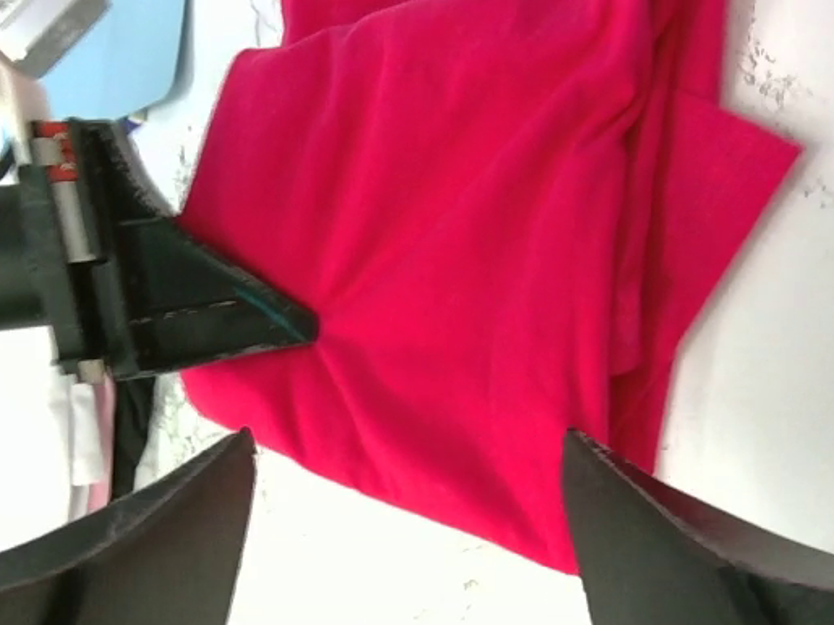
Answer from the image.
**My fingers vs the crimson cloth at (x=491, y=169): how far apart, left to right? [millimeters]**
Right: 32 mm.

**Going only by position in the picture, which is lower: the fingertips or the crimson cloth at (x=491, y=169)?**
The fingertips.

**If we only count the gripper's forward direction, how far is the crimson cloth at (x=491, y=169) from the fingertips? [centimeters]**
13.0 cm.

